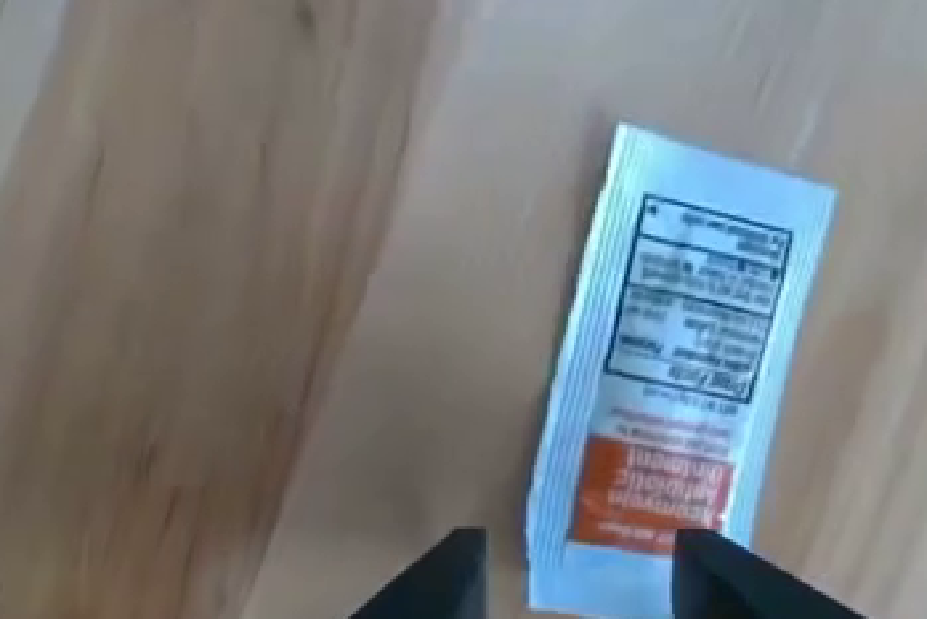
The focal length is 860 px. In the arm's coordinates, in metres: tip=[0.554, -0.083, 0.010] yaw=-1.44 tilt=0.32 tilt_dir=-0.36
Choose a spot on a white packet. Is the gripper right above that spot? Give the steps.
White packet: pixel (702, 251)
Spot straight below the gripper: (566, 535)
Offset right in the image ≈ 0.018 m
Offset up in the image ≈ 0.040 m
Image right, in the arm's axes = (cos(yaw), sin(yaw)) = (cos(-1.44), sin(-1.44)) = (0.130, -0.991)
Image up, in the arm's axes = (-sin(yaw), cos(yaw)) = (0.991, 0.130)
Move = offset right × image right + offset up × image up = 0.018 × (0.130, -0.991) + 0.040 × (0.991, 0.130) = (0.042, -0.013) m
Goal = tip + move = (0.554, -0.083) + (0.042, -0.013) = (0.596, -0.096) m
Distance to move = √(0.042² + (-0.013)²) = 0.044 m
Lined up (within 0.02 m)? 0.044 ≥ 0.02, so no
